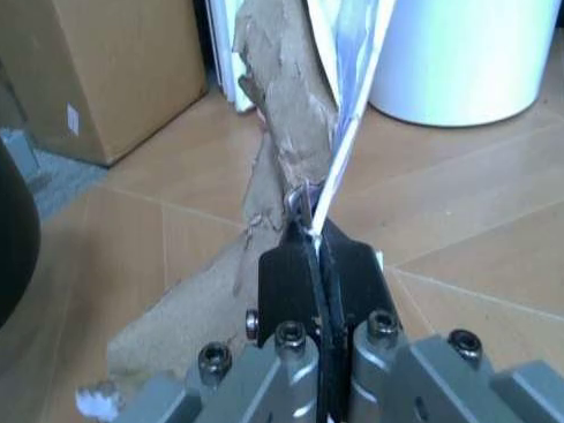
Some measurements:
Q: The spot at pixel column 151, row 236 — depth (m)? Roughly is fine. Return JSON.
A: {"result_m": 0.60}
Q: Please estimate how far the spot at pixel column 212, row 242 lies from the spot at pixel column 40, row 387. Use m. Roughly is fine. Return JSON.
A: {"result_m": 0.26}
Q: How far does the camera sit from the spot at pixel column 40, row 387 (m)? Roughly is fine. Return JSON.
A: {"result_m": 0.42}
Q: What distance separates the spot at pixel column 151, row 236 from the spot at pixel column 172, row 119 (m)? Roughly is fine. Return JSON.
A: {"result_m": 0.38}
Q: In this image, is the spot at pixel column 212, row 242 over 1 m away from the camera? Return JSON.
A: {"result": false}
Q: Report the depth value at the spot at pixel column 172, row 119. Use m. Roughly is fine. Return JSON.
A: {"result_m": 0.91}
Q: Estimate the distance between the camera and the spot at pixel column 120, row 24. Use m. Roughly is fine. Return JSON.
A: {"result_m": 0.75}
